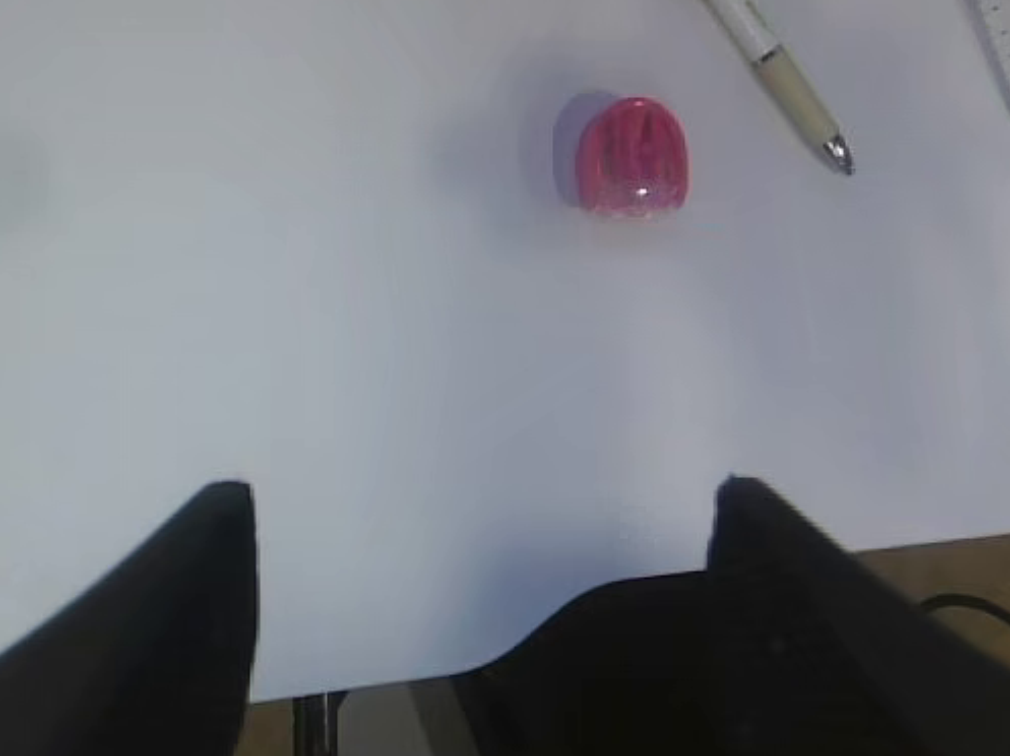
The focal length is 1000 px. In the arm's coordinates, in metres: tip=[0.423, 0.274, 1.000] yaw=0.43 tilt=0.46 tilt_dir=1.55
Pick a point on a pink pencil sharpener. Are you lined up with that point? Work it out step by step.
Pink pencil sharpener: at (635, 147)
Spot straight below the gripper: (338, 406)
Offset right in the image ≈ 0.099 m
Offset up in the image ≈ 0.090 m
Image right, in the arm's axes = (cos(yaw), sin(yaw)) = (cos(0.43), sin(0.43)) = (0.909, 0.417)
Image up, in the arm's axes = (-sin(yaw), cos(yaw)) = (-0.417, 0.909)
Move = offset right × image right + offset up × image up = 0.099 × (0.909, 0.417) + 0.090 × (-0.417, 0.909) = (0.052, 0.123) m
Goal = tip + move = (0.423, 0.274) + (0.052, 0.123) = (0.475, 0.397) m
Distance to move = √(0.052² + 0.123²) = 0.134 m
Lined up (within 0.02 m)? 0.134 ≥ 0.02, so no
